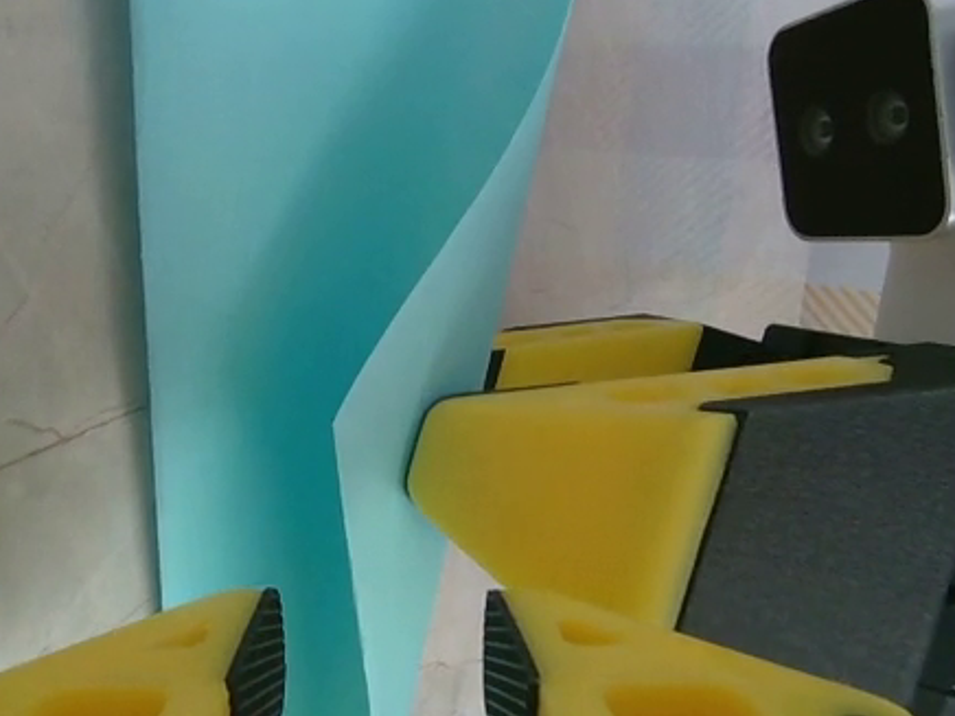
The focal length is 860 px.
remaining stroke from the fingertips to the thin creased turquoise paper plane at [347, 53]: 6 centimeters
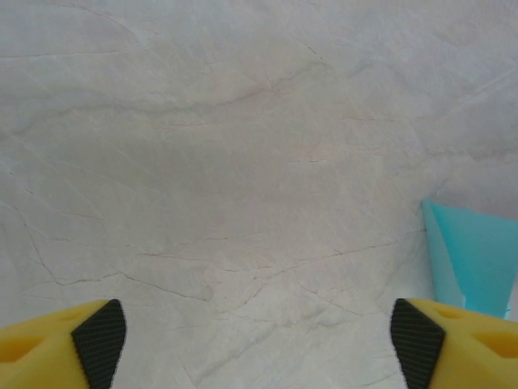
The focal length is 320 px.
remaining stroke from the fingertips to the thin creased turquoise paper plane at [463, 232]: 16 centimeters
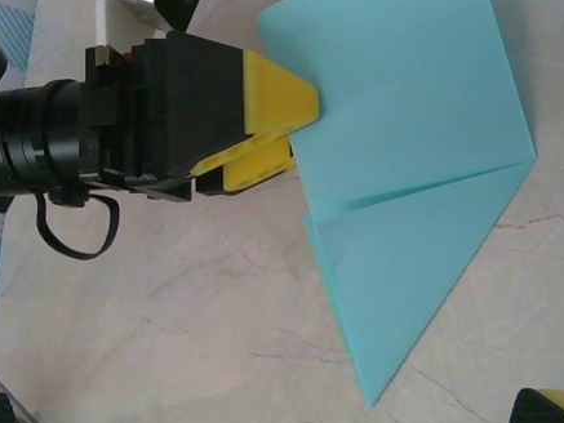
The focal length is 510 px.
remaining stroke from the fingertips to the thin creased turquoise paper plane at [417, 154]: 13 centimeters
